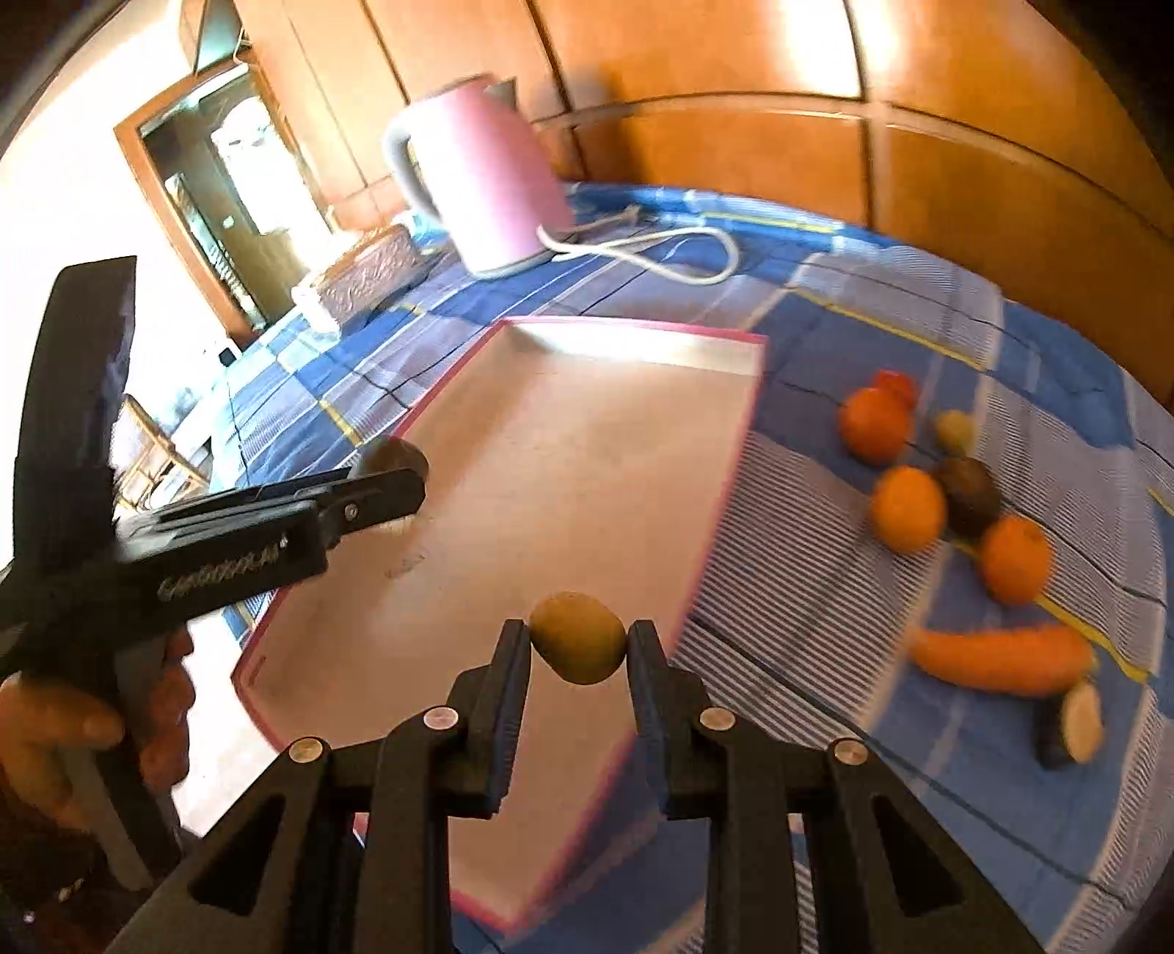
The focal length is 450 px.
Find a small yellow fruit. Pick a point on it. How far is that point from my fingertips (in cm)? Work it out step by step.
Where the fingertips would meet: pixel (581, 636), depth ≈ 12.9 cm
Small yellow fruit: pixel (577, 634), depth ≈ 11.6 cm
Forward = object depth - fingertip depth = 11.6 - 12.9 = -1.3 cm
Right of the fingertips ≈ -0.1 cm
Down from the fingertips ≈ -0.4 cm
Total distance = sqrt(forward^2 + right^2 + down^2) = sqrt((-1.3)^2 + (-0.1)^2 + (-0.4)^2) = 1.4 cm
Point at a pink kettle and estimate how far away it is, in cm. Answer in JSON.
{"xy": [486, 180], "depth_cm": 36.9}
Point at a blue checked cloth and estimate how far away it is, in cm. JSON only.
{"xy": [800, 614], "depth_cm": 16.4}
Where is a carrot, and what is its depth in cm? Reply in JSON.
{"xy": [939, 654], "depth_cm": 12.0}
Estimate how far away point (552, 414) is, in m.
0.270
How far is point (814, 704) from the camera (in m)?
0.141
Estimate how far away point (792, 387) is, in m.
0.242
